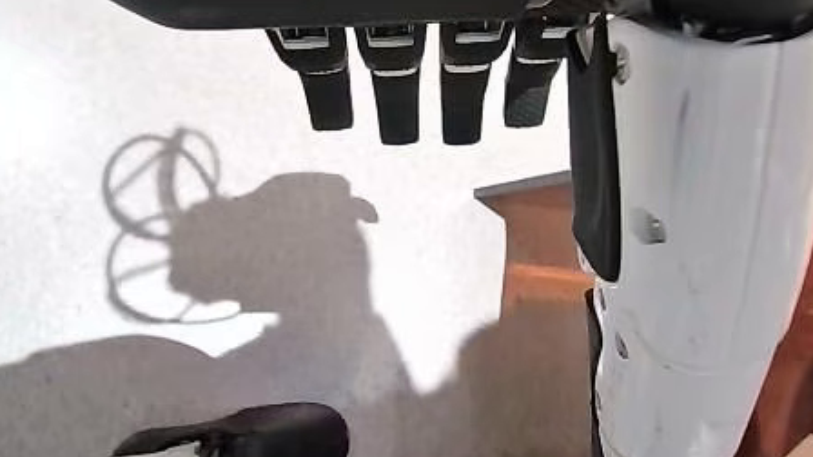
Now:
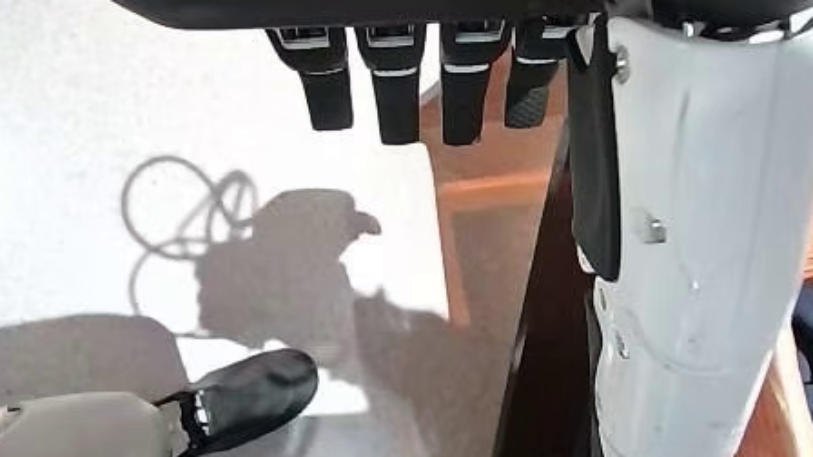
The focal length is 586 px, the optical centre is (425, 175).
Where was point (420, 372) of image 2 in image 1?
out of view
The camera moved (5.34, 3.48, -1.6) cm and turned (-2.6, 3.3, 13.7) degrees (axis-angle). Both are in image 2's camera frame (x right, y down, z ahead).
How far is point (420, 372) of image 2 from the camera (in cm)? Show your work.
Match in image 1: out of view, so can't triangulate
Estimated depth ≈ 55.3 cm
